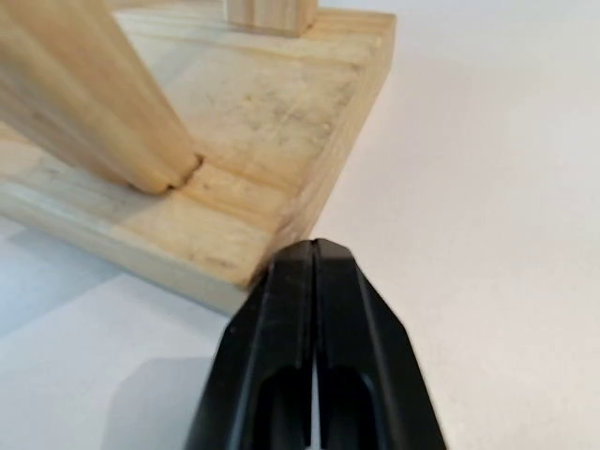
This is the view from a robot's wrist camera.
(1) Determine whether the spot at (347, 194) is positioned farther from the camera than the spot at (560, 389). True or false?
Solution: True
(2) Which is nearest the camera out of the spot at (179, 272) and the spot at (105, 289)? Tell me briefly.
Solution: That's the spot at (179, 272).
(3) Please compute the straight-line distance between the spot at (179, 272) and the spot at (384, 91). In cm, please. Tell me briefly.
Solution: I get 14.6 centimetres.
